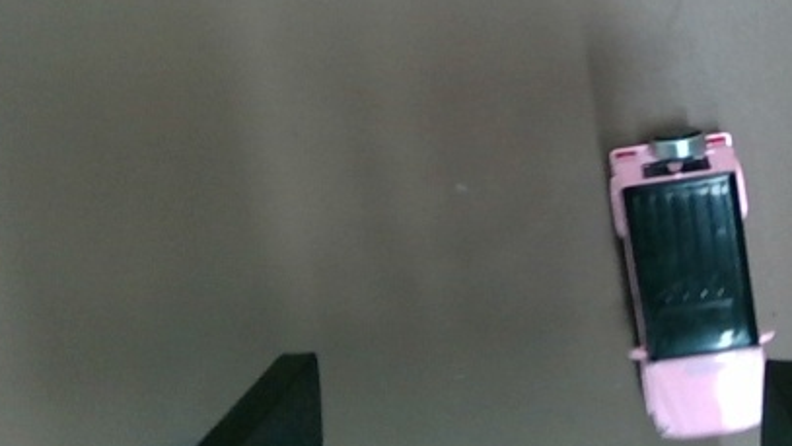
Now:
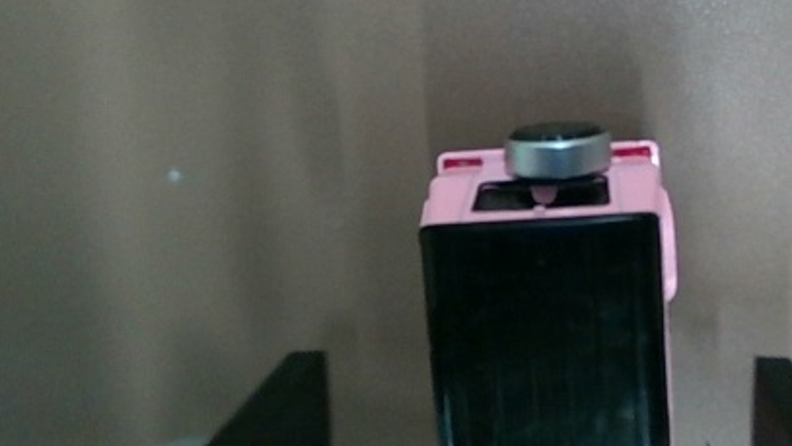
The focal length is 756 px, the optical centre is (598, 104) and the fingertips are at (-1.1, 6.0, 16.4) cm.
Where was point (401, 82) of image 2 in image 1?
[582, 116]
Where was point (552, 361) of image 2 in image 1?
[691, 246]
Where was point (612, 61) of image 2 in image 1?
[700, 101]
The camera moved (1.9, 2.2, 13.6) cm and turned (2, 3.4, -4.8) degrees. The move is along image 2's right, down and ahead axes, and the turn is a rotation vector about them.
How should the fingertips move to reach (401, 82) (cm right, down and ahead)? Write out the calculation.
Match in image 1: (582, 116)
Lens distortion: small
Corrected for the turn = (582, 116) rotated by (-2, -3.4, 4.8) degrees = (535, 139)
Shift in x = 535 − 401 = 134 px
Pixels from centre = 535 − 598 = -63 px
Depth = (focal length × move right − pixels from centre × move ahead) ÷ shift = (756 × 1.9 − (-63) × 13.6) ÷ 134 = (1436.4 − (-856.8)) ÷ 134 = 2293.2 ÷ 134 = 17.1 cm
Right of the camera = (x − centre x) × depth ÷ focal length = (401 − 598) × 17.1 ÷ 756 = -4.5 cm
Down from the camera = (y − centre y) × depth ÷ focal length = (82 − 104) × 17.1 ÷ 756 = -0.5 cm
From the fingertips = (right, down, depth) − fingertips = (-4.5, -0.5, 17.1) − (-1.1, 6.0, 16.4) = (-3.4, -6.5, 0.7) cm
Is that point where the fingertips would close? no
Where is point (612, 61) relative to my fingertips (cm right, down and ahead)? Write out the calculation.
Match in image 1: (700, 101)
Lens distortion: small
Corrected for the turn = (700, 101) rotated by (-2, -3.4, 4.8) degrees = (654, 134)
Shift in y = 134 − 61 = 73 px
Pixels from centre = 134 − 104 = 30 px
Depth = (focal length × move down − pixels from centre × move ahead) ÷ shift = (756 × 2.2 − 30 × 13.6) ÷ 73 = (1663.2 − 408) ÷ 73 = 1255.2 ÷ 73 = 17.2 cm
Right of the camera = (x − centre x) × depth ÷ focal length = (612 − 598) × 17.2 ÷ 756 = 0.3 cm
Down from the camera = (y − centre y) × depth ÷ focal length = (61 − 104) × 17.2 ÷ 756 = -1.0 cm
From the fingertips = (right, down, depth) − fingertips = (0.3, -1.0, 17.2) − (-1.1, 6.0, 16.4) = (1.4, -7.0, 0.8) cm
Is that point where the fingertips would close? no
